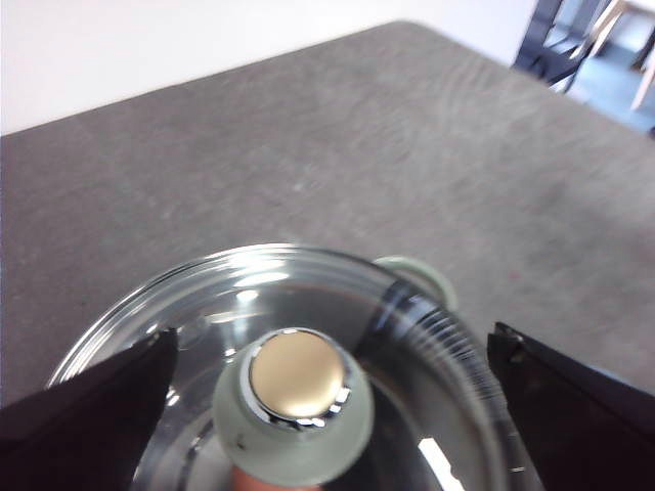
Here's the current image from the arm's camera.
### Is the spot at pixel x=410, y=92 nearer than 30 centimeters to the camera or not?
no

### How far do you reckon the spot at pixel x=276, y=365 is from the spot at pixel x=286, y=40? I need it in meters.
about 0.739 meters

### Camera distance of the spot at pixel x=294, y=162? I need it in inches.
about 23.8 inches

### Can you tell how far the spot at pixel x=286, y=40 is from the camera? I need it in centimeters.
about 81.2 centimeters

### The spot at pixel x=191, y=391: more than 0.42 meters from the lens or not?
no

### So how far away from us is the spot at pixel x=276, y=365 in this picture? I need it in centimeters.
about 19.9 centimeters

